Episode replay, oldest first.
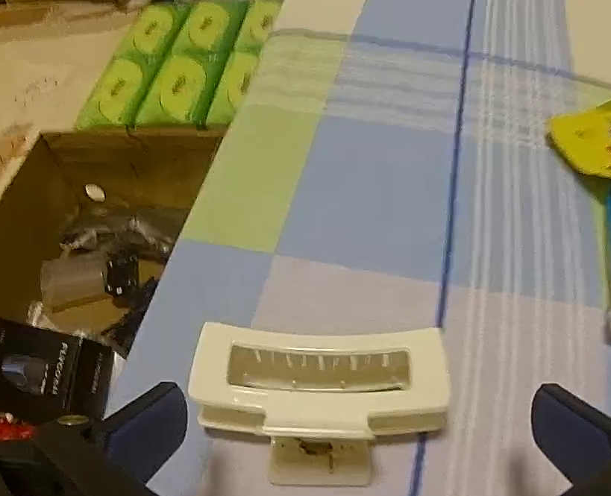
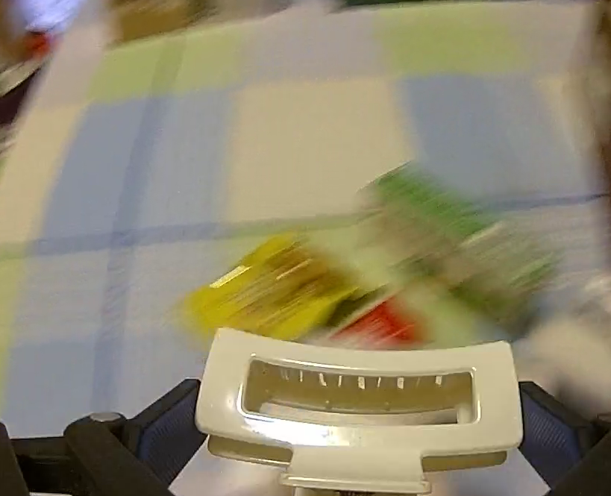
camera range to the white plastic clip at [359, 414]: 138 mm.
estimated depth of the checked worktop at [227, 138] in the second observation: 443 mm.
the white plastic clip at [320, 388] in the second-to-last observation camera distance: 180 mm.
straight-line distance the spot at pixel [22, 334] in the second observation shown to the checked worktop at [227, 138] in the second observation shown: 221 mm.
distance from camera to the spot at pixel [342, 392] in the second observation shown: 139 mm.
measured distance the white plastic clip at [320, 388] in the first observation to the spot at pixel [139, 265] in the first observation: 422 mm.
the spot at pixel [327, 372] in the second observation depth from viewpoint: 140 mm.
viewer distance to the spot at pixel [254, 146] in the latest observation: 436 mm.
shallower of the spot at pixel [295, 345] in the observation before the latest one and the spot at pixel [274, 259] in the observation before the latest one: The spot at pixel [295, 345] in the observation before the latest one.
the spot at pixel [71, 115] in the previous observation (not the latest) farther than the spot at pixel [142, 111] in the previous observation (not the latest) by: 157 mm.
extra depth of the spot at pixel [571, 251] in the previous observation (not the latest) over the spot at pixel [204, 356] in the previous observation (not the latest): 49 mm.
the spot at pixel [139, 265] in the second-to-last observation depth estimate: 561 mm.
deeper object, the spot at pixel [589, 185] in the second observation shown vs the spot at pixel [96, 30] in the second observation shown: The spot at pixel [96, 30] in the second observation shown.
